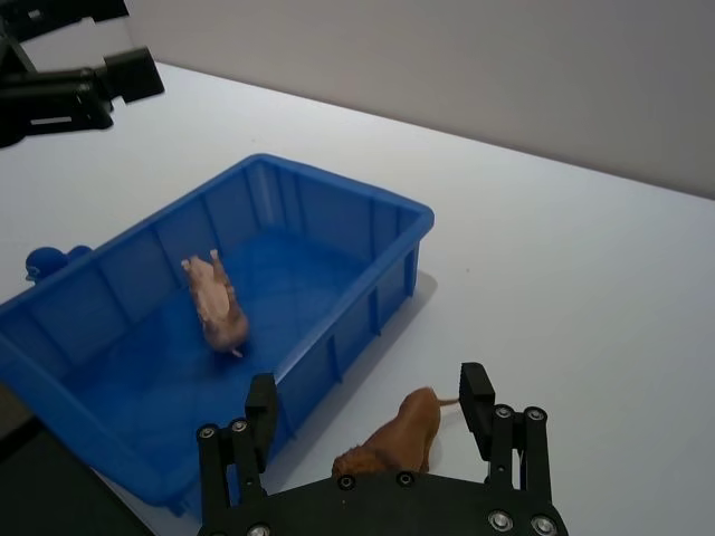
Of the pair the surface at (482, 141) and the surface at (693, 342), the one farther out is the surface at (482, 141).
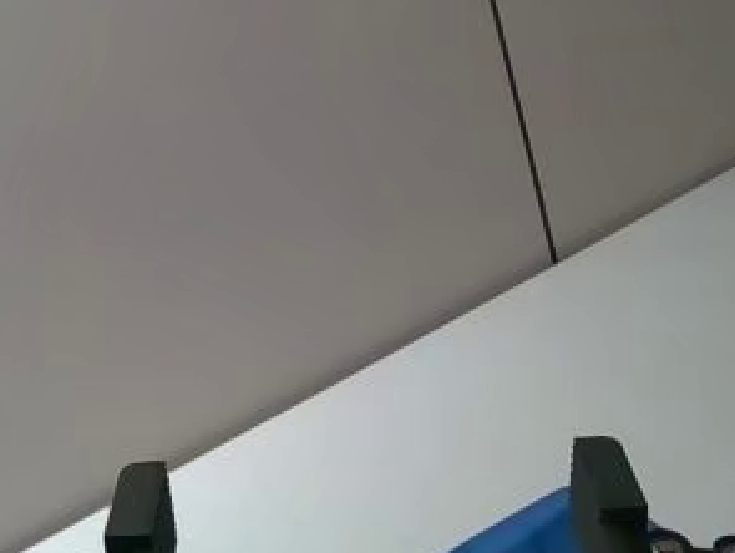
Of the pair the surface at (98, 534) and the surface at (397, 364), the one farther out is the surface at (397, 364).
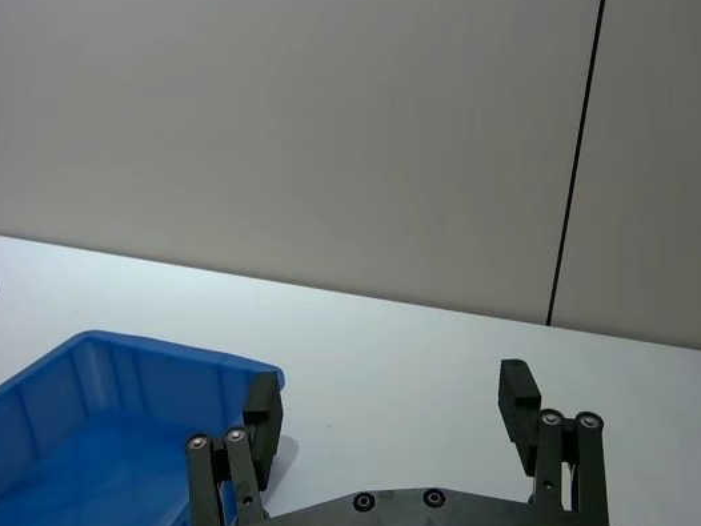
Of the pair the surface at (537, 137) and the surface at (387, 486), the one farther out is the surface at (537, 137).
